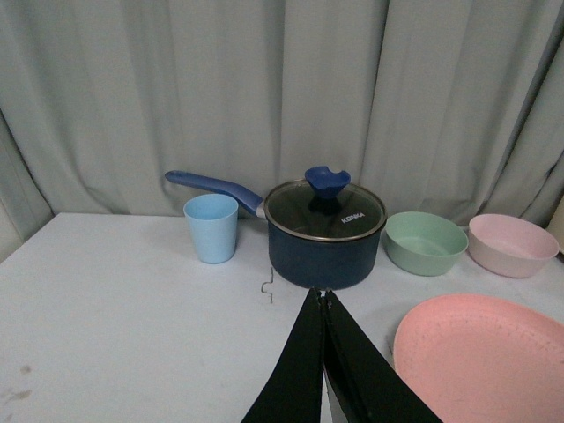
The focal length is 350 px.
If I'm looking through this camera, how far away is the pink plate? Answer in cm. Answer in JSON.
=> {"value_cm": 39.0}
